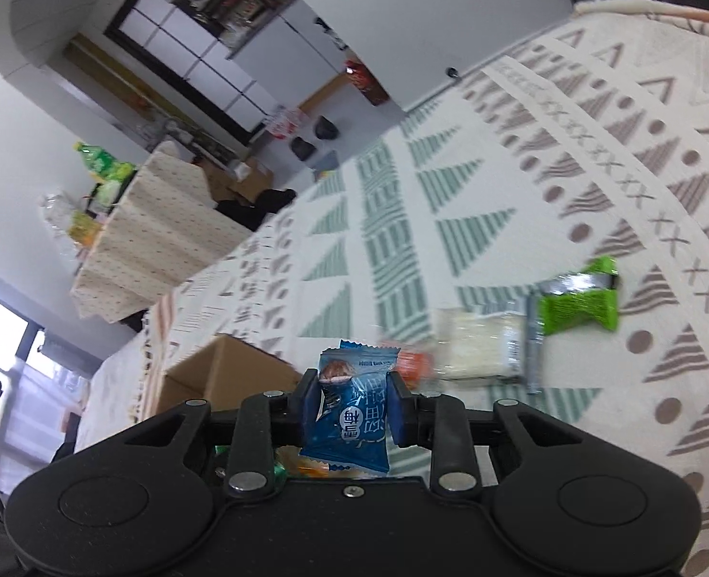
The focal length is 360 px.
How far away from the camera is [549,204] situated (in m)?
0.25

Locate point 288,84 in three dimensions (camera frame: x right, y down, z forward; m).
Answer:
(-0.489, -1.510, 2.303)

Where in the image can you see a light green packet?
[578,307]

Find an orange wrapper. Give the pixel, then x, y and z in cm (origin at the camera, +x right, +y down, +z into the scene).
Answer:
[413, 362], at (4.2, 5.3, 24.9)

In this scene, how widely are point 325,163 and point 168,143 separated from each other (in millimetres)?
879

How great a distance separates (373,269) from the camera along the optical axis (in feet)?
1.19

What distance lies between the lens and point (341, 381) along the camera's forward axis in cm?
13.0

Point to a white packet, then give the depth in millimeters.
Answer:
(478, 348), 212 millimeters

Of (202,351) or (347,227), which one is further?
(347,227)

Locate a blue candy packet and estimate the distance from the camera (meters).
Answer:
(351,408), 0.123 meters

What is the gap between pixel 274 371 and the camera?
28.9 cm

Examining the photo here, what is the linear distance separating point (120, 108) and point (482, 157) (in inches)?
133.55

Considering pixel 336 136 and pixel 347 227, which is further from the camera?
pixel 336 136

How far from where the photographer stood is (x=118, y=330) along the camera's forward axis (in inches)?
59.67

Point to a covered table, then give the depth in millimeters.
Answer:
(152,235), 816 millimeters

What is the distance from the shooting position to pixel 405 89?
131.2 centimetres

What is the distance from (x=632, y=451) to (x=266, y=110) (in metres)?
3.38

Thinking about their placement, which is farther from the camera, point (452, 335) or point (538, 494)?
point (452, 335)

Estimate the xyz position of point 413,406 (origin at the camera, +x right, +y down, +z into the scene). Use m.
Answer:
(0.017, 0.034, 0.099)

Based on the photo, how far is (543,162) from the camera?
27.0 cm

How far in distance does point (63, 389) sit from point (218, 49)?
305.8cm

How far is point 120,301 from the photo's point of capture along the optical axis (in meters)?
0.85
